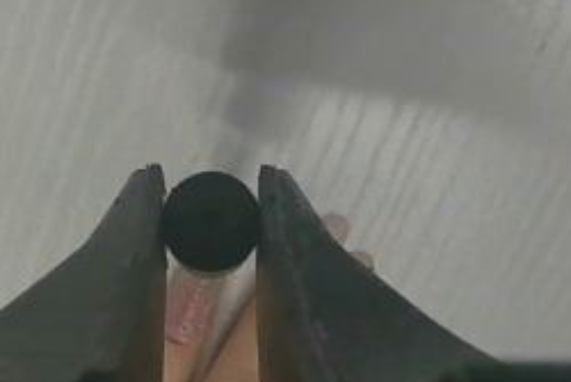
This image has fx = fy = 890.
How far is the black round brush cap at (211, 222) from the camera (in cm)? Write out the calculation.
True span ≈ 1.5 cm
Opposite edges: (211, 172), (211, 273)
Span in pixels = 273 − 172 = 101 px
Distance from the camera = focal length × true span / span in pixels = 890 × 1.5 / 101 = 13.2 cm
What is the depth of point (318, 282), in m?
0.093
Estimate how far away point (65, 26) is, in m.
0.180
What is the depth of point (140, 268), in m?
0.099
